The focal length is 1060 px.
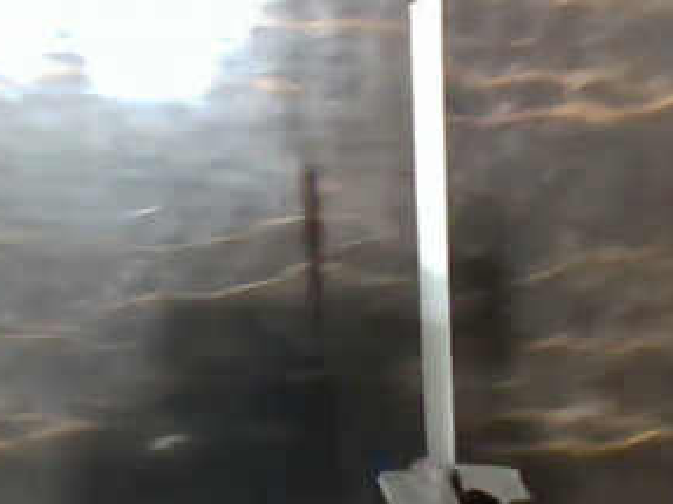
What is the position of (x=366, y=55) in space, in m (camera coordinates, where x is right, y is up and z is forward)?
(0.012, 0.081, 0.438)

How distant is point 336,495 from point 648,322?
6.09 inches

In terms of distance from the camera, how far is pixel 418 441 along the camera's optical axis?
1.518 ft

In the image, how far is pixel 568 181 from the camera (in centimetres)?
45.8

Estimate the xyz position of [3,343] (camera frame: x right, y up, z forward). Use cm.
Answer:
(-13.7, -3.8, 42.9)

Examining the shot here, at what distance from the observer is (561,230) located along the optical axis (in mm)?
460

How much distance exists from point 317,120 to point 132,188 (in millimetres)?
81

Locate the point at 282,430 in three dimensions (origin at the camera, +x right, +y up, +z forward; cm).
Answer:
(-2.3, -7.6, 45.2)

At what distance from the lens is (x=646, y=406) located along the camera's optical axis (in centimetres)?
47.6

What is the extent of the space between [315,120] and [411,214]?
0.185ft

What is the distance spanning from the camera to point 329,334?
0.450 meters

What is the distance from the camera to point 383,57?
43.9cm

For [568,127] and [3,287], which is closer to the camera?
[3,287]

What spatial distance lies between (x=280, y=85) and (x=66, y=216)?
102 millimetres

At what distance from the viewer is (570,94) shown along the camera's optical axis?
45.4 cm

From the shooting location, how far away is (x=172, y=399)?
1.453ft

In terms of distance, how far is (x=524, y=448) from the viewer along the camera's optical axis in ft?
1.543

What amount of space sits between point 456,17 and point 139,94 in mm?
134

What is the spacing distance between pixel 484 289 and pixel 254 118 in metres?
0.122

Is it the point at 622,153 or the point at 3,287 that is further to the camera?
the point at 622,153
